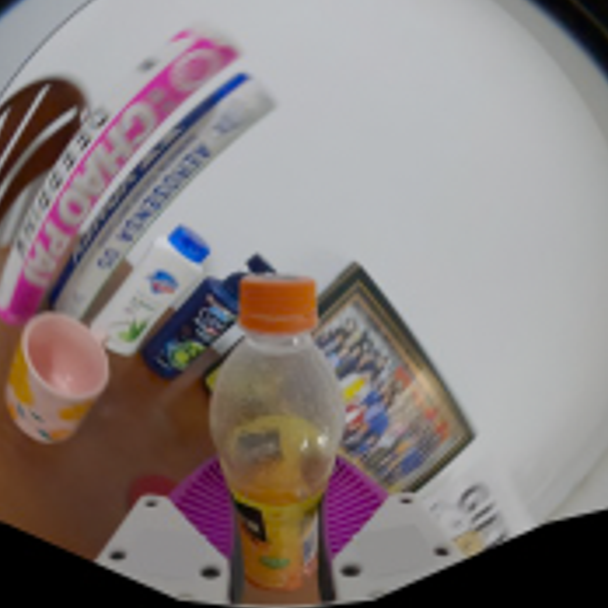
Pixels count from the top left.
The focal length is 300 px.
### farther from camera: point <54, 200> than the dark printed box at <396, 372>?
No

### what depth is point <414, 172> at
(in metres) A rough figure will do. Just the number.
0.59

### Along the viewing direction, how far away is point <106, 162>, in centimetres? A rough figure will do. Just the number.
21

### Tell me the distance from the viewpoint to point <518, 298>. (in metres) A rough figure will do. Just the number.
0.67

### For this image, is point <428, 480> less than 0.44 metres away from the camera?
No

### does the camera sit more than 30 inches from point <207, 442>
No

